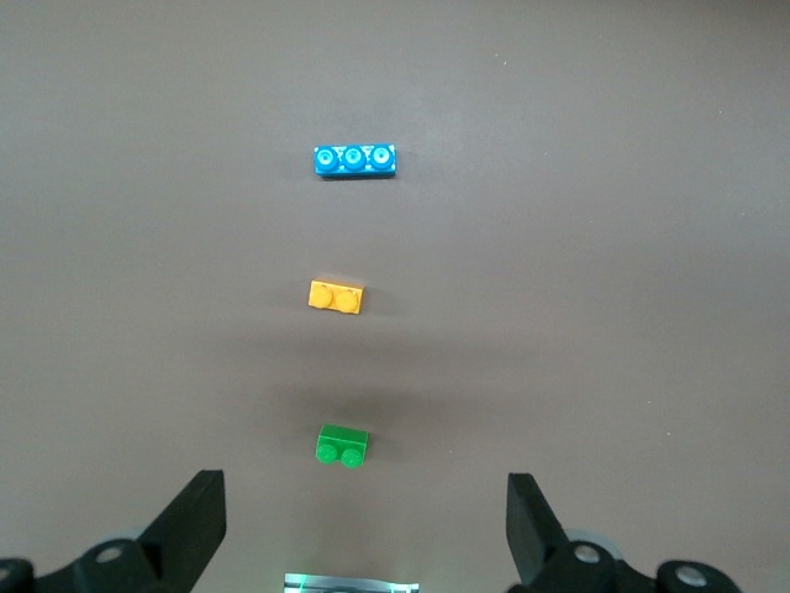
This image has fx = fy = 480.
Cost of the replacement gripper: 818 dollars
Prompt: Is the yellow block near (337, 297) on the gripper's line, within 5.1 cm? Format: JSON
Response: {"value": false}

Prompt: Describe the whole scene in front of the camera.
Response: Three toy bricks, one blue, one yellow and one green, are spread out in a rough line on a plain grey-brown surface. Two black gripper fingers reach in from the lower corners, and part of a shiny, pale object shows at the bottom edge.

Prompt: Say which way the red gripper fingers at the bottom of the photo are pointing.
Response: The gripper fingers are black, not red, and they point up into the photo.

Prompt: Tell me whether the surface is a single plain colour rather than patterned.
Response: Yes, the surface is a plain grey-brown.

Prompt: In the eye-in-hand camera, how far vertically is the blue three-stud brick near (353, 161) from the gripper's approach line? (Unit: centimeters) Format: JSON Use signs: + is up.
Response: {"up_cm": 19}

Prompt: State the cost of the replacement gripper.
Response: The replacement gripper costs 818 dollars.

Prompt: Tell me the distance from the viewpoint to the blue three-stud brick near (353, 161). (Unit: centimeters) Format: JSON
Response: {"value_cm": 55}

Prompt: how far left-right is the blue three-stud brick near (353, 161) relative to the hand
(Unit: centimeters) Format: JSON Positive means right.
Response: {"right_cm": -4}

